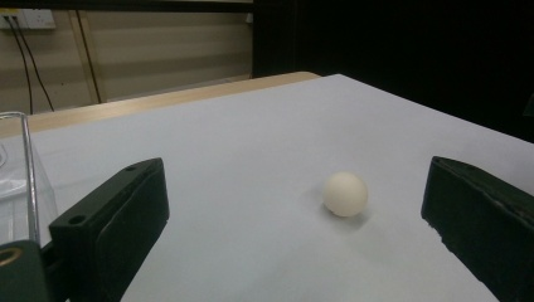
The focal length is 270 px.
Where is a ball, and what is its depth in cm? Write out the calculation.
Location: (345, 193)
Edges: (345, 171), (345, 218)
Apparent size = 218 - 171 = 47 px
Real size ≈ 4.0 cm
Distance from the camera = focal length · real size / apparent size = 270 · 4.0 / 47 = 23.0 cm
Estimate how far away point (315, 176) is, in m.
0.298
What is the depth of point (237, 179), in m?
0.281
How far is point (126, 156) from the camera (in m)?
0.294
